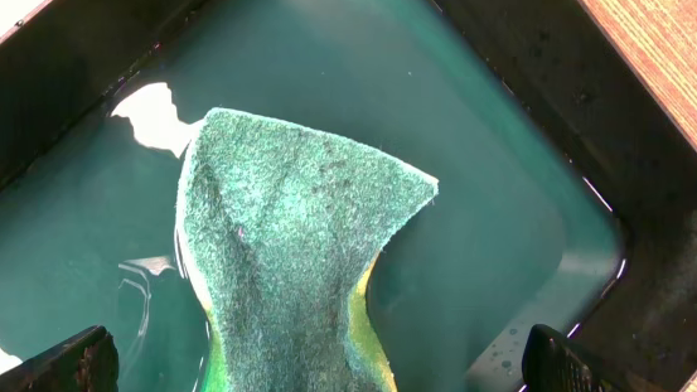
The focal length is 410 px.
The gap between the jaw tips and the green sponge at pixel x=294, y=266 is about 1 in.
